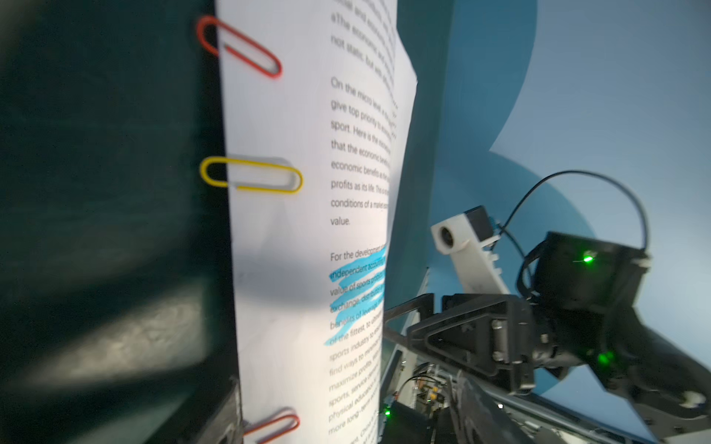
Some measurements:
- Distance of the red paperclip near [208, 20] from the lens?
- ~65 mm.
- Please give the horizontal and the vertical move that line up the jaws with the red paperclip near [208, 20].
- Left: 37 mm, up: 107 mm.
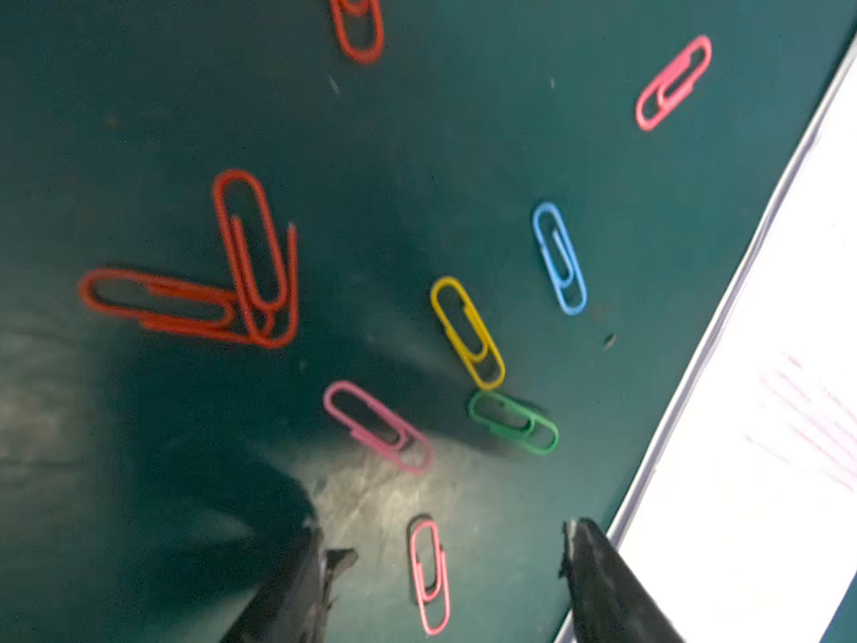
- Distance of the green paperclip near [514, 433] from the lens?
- ~114 mm.
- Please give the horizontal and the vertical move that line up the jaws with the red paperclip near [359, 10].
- Left: 16 mm, up: 92 mm.
